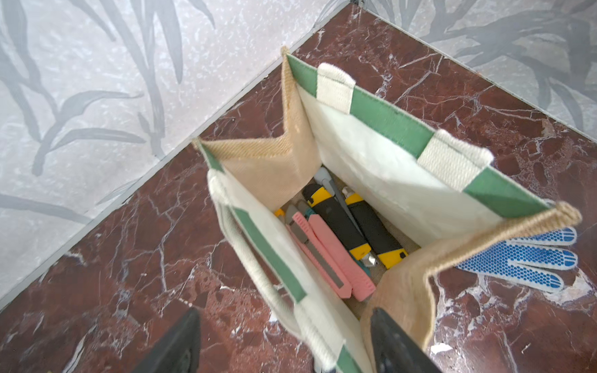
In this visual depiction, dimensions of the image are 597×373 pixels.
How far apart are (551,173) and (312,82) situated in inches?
16.90

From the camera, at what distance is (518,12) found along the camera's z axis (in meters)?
0.41

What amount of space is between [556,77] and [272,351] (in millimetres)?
652

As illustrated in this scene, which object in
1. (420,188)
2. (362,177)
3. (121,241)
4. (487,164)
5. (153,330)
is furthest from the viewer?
(121,241)

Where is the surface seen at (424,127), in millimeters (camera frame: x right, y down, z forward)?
(94, -42, 179)

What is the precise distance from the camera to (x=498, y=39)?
0.46m

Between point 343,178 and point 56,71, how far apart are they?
44.4cm

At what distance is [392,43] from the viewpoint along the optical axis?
51.4cm

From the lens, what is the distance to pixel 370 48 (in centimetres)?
51.7

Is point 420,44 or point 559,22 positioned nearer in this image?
point 559,22

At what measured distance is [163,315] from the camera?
38.2 cm

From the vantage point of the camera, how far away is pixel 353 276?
34.6 centimetres

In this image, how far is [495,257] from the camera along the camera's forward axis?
13.79 inches

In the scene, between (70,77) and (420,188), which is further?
(70,77)

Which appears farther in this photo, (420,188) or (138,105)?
(138,105)

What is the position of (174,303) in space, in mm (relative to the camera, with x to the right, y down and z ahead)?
(-219, 194, 386)

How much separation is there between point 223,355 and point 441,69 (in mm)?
633

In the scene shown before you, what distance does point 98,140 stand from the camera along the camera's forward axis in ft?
1.30

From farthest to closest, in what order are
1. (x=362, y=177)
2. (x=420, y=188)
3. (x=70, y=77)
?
(x=70, y=77) > (x=362, y=177) > (x=420, y=188)

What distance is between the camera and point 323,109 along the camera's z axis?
243 mm

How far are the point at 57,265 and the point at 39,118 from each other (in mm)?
291

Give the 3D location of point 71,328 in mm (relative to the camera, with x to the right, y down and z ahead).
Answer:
(-418, 244, 393)

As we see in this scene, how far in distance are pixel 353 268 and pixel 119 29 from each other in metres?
0.48
